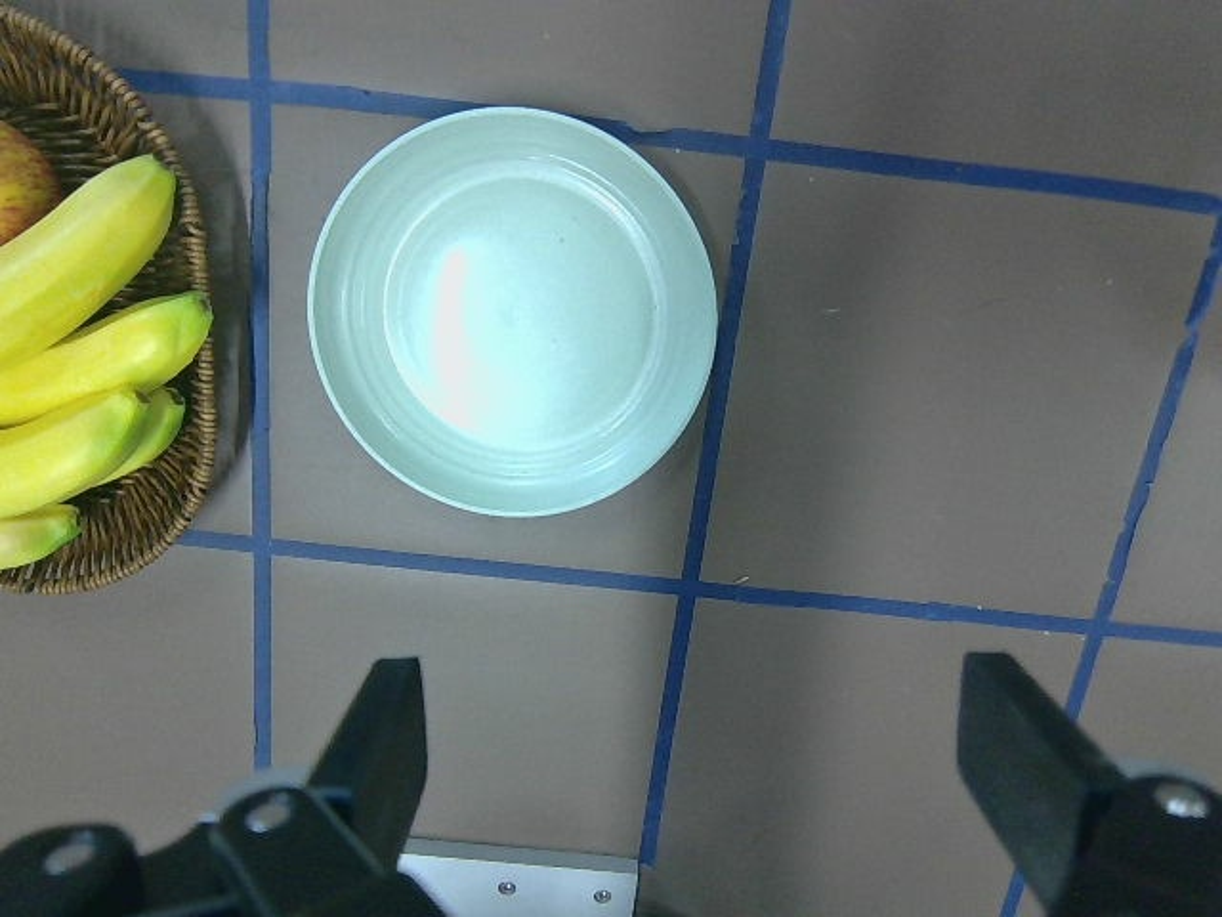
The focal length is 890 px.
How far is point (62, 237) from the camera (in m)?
0.370
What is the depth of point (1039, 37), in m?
0.413
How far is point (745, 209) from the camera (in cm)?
43.7
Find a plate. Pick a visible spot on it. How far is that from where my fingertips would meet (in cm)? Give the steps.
Where the fingertips would meet: pixel (690, 673), depth ≈ 15.9 cm
Plate: pixel (516, 300), depth ≈ 44.6 cm
Ahead = object depth - fingertip depth = 44.6 - 15.9 = 28.7 cm
Right of the fingertips ≈ -6.6 cm
Down from the fingertips ≈ -11.6 cm
Total distance = √(ahead² + right² + down²) = √(28.7² + (-6.6)² + (-11.6)²) = 31.7 cm
